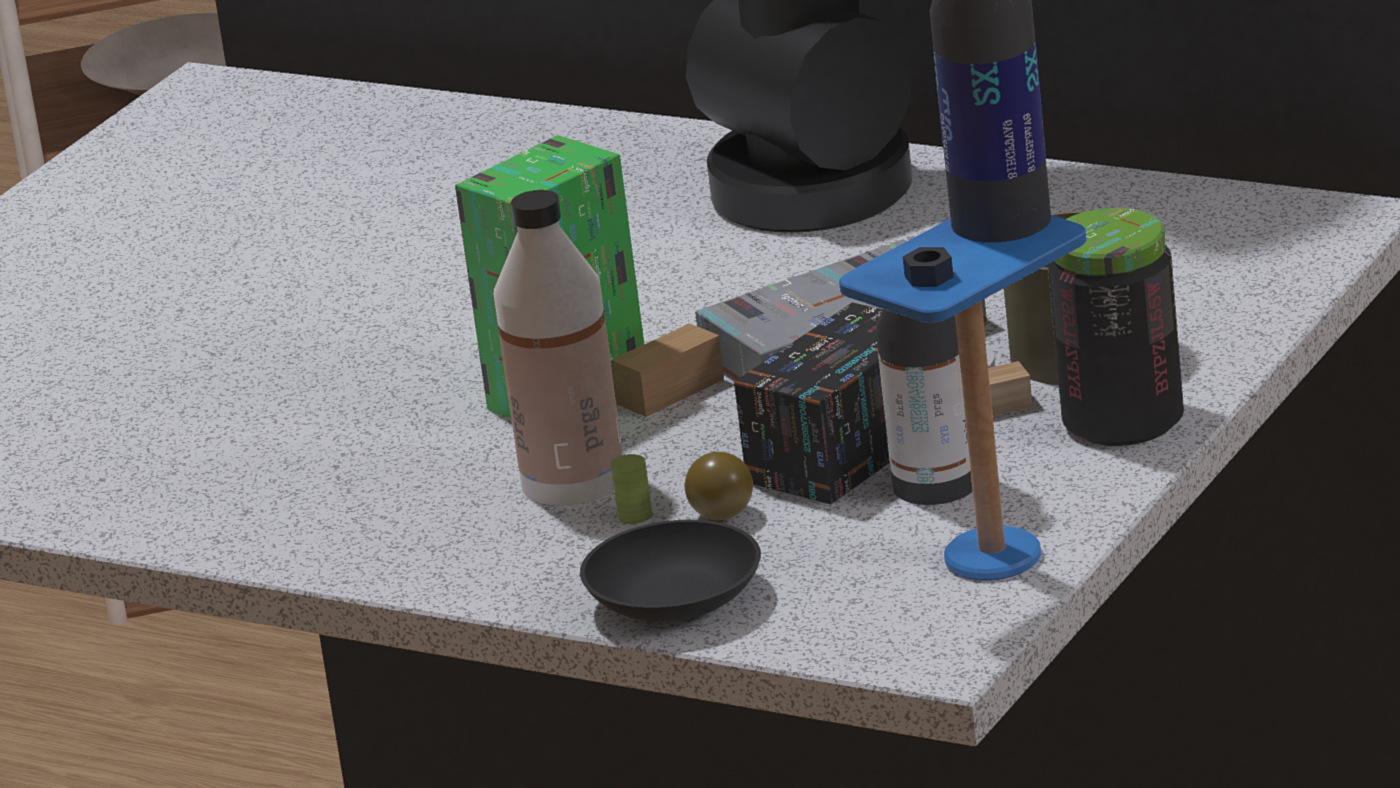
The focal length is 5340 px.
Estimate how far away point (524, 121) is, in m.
3.921
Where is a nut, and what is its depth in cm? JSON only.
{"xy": [928, 266], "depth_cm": 310.3}
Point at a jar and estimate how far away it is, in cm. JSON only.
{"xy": [1117, 330], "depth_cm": 330.7}
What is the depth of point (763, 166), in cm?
371.2
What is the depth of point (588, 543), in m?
3.312
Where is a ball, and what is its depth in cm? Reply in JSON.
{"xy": [718, 485], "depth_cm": 329.3}
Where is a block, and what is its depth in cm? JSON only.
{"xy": [1009, 388], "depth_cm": 340.2}
